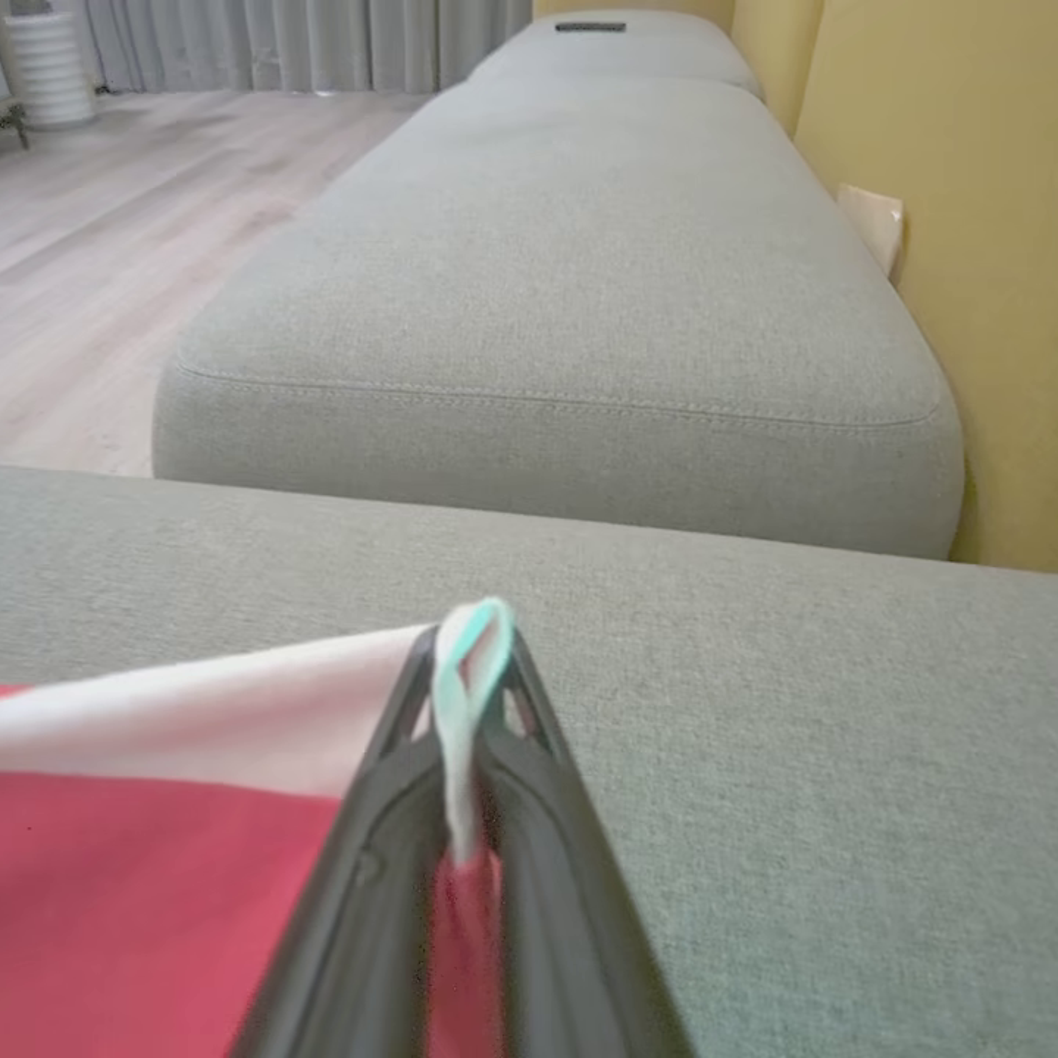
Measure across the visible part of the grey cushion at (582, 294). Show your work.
Real size: about 49.8 cm
Endpoints: (253, 261), (916, 329)
Size in the image = sqrt((916 - 253)^2 + (329 - 261)^2) = 666 px
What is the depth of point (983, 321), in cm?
48.8
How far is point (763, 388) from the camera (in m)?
0.440
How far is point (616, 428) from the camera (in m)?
0.447
